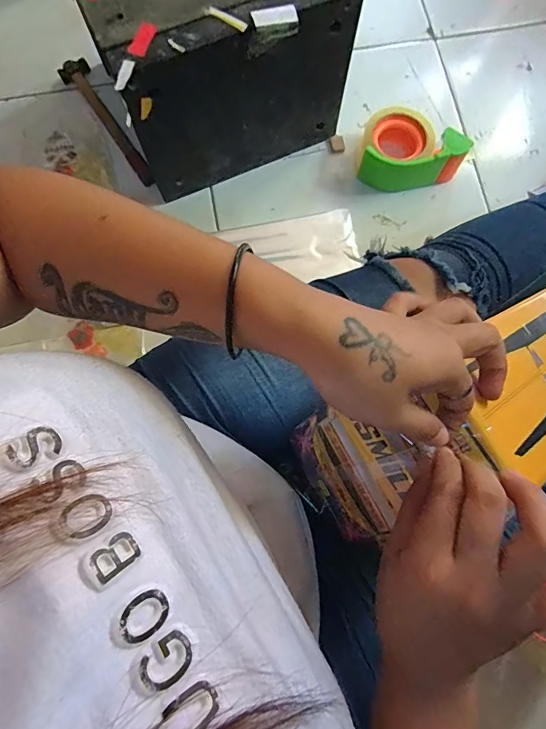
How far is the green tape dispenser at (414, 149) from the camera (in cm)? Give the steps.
Edges: (360, 147), (472, 147)
True span across the line of sight ≈ 16.3 cm
Span in pixels = 472 - 360 = 112 px
Focal length ≈ 410 px
Depth = focal length * true span / span in pixels = 410 * 16.3 / 112 = 59.7 cm
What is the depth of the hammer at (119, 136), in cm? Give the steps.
Edges: (69, 60), (145, 185)
True span across the line of sight ≈ 22.6 cm
Span in pixels = sqrt((145 - 69)^2 + (185 - 60)^2) = 146 px
Depth = focal length * true span / span in pixels = 410 * 22.6 / 146 = 63.5 cm
